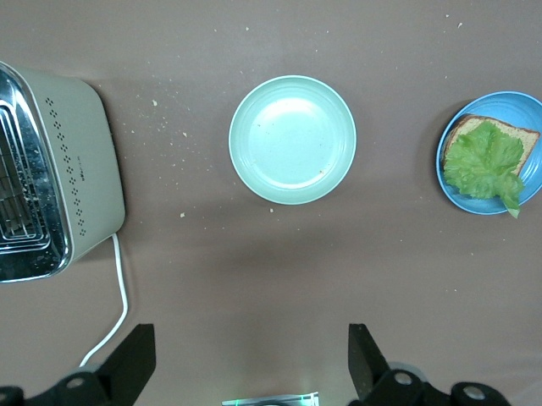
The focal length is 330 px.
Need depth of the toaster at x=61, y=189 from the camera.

Its depth is about 36.9 cm.

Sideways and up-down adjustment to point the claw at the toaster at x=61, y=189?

Jog 23.1 cm left and 6.3 cm up.

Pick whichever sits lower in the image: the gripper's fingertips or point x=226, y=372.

Point x=226, y=372 is lower in the image.

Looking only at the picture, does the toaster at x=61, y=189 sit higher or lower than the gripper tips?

The toaster at x=61, y=189 is higher in the picture.

